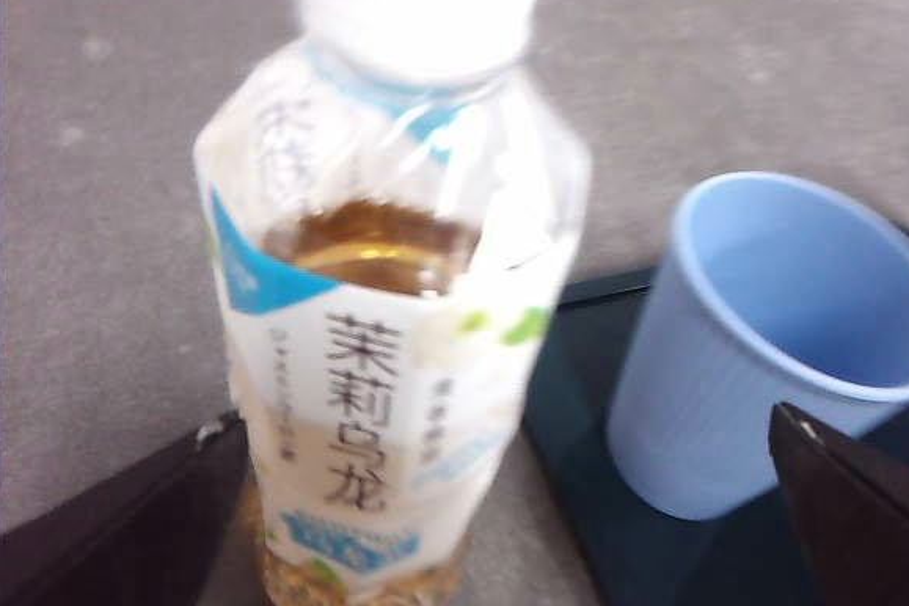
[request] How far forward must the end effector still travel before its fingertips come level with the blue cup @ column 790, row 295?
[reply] The along-axis distance from the fingertips to the blue cup @ column 790, row 295 works out to 13cm.
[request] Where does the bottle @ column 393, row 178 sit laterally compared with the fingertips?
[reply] For the fingers to line up with the bottle @ column 393, row 178, the hand should shift 2cm left.
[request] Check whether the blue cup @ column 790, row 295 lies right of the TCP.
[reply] yes
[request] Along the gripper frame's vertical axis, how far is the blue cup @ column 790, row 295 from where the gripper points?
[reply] In the gripper frame, the vertical correction needed to align with the blue cup @ column 790, row 295 is 3cm down.
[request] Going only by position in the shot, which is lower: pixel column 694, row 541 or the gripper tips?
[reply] In the shot, pixel column 694, row 541 appears lower than the gripper tips.
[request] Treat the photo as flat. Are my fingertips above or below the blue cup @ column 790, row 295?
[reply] In the photo, the fingertips are below the blue cup @ column 790, row 295.
